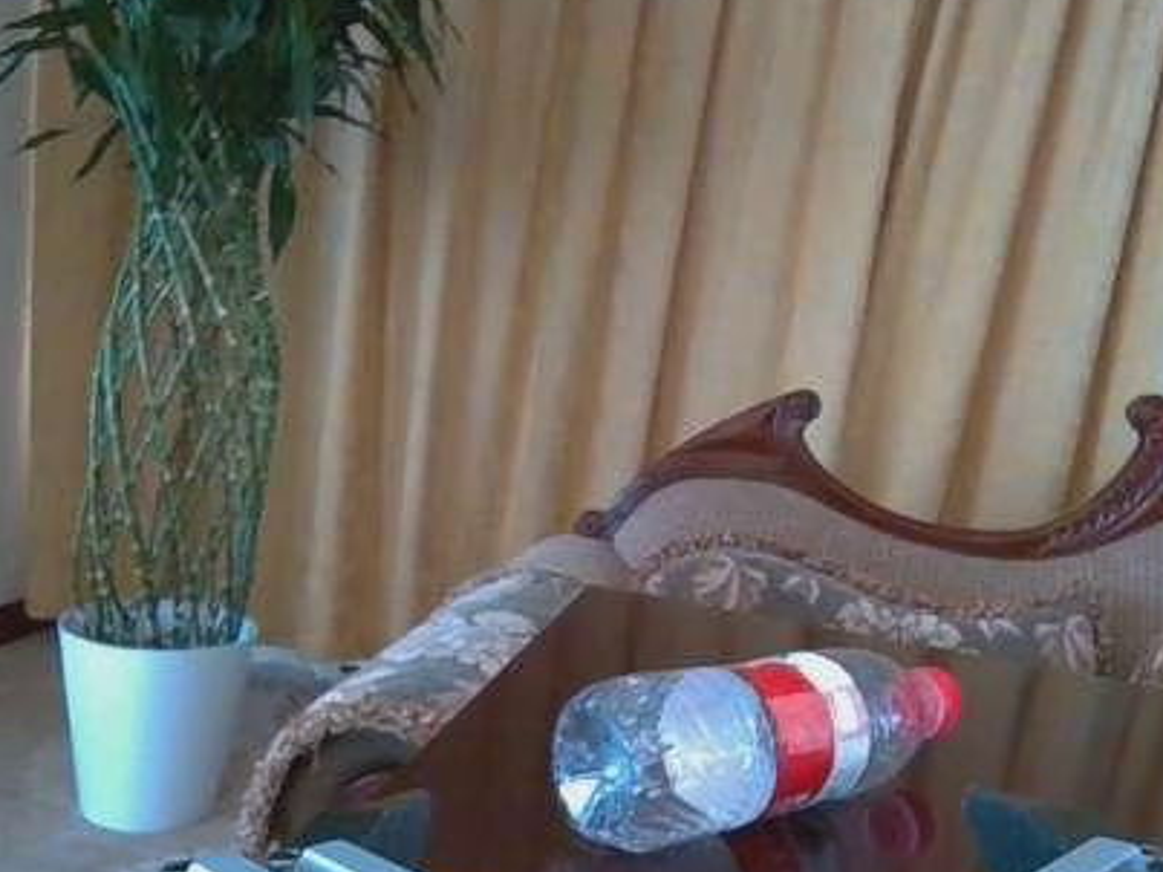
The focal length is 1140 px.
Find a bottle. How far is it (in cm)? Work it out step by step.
Location: (740, 740)
Endpoints: (741, 663), (773, 819)
Apparent size = √((773 - 741)² + (819 - 663)²) = 159 px
True size ≈ 6.0 cm
Distance = focal length × true size / apparent size = 1140 × 6.0 / 159 = 43.0 cm
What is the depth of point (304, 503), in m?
2.584
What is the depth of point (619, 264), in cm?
241.7
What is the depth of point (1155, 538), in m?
1.813
